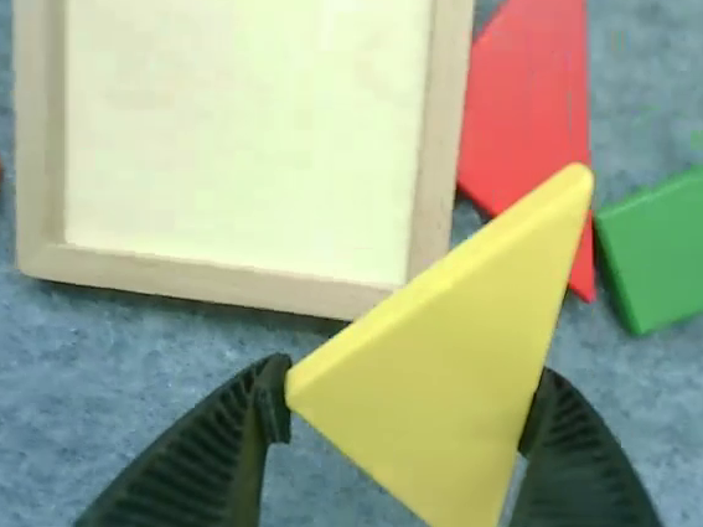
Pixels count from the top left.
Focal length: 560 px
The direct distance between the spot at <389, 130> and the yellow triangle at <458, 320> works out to 68 millimeters.
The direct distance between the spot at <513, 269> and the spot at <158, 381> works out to 117 millimeters.
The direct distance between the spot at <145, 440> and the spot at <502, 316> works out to 123 millimeters.
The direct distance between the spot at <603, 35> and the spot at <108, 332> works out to 163 millimeters.
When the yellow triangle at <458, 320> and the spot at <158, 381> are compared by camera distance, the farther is the spot at <158, 381>.
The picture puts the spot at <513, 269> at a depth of 99 millimeters.
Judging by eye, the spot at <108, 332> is 169 millimeters from the camera.
